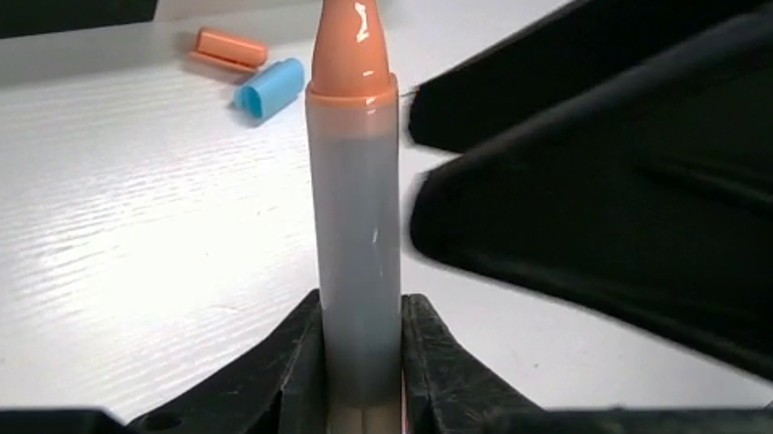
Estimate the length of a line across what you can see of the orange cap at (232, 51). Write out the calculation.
True size ≈ 4.0 cm
Endpoints: (195, 41), (265, 61)
Size in the image = √((265 − 195)² + (61 − 41)²) = 73 px
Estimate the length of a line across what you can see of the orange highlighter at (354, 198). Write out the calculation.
True size ≈ 1.3 cm
Endpoints: (313, 199), (397, 197)
Size in the image = √((397 − 313)² + (199 − 197)²) = 84 px
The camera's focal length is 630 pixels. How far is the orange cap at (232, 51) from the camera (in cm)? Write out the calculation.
Depth = focal length × true size ÷ size in the image = 630 × 4.0 ÷ 73 = 34.5 cm
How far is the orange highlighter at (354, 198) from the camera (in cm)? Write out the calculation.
Depth = focal length × true size ÷ size in the image = 630 × 1.3 ÷ 84 = 9.8 cm
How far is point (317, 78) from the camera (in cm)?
9.1
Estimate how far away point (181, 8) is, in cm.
36.4
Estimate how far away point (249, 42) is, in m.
0.37
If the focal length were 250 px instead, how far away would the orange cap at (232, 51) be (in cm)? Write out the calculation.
Depth = focal length × true size ÷ size in the image = 250 × 4.0 ÷ 73 = 13.7 cm
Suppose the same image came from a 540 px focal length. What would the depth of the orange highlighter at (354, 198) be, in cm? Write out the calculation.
Depth = focal length × true size ÷ size in the image = 540 × 1.3 ÷ 84 = 8.4 cm
